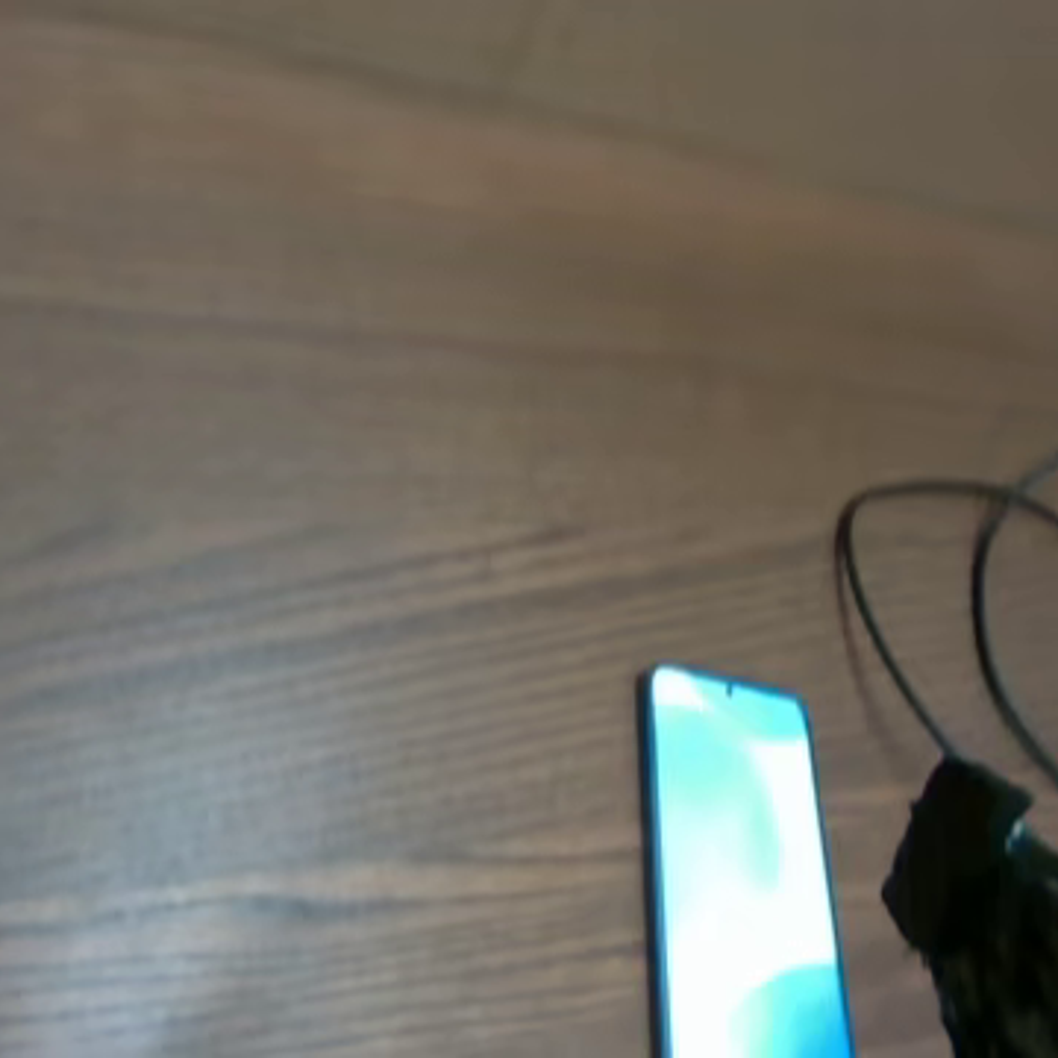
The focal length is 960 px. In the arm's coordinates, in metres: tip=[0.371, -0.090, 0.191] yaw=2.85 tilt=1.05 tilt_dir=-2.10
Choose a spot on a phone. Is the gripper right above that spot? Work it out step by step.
Phone: at (739, 894)
Going straight down, the gripper lands at: (107, 1013)
Gap right in the picture ~ 0.210 m
Gap up in the picture ~ 0.044 m
Picture right, in the arm's axes = (cos(yaw), sin(yaw)) = (cos(2.85), sin(2.85)) = (-0.958, 0.287)
Picture up, in the arm's axes = (-sin(yaw), cos(yaw)) = (-0.287, -0.958)
Move = gap right * picture right + gap up * picture up = 0.210 * (-0.958, 0.287) + 0.044 * (-0.287, -0.958) = (-0.214, 0.018) m
Target = tip + move = (0.371, -0.090) + (-0.214, 0.018) = (0.157, -0.072) m
Length of the move = sqrt((-0.214)**2 + 0.018**2) = 0.215 m
Lined up (within 0.02 m)? 0.215 >= 0.02, so no
